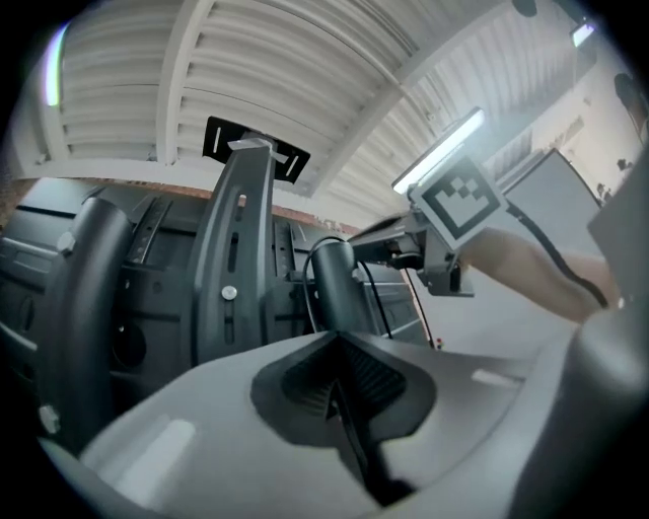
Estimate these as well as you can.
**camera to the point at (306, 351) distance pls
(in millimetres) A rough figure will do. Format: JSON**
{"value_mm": 80}

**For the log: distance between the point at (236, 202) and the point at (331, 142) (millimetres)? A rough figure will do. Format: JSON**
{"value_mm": 1658}

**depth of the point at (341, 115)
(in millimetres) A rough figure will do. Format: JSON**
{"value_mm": 1127}

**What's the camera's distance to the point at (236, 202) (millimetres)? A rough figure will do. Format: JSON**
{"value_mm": 158}

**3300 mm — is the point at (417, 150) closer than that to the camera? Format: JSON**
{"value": true}

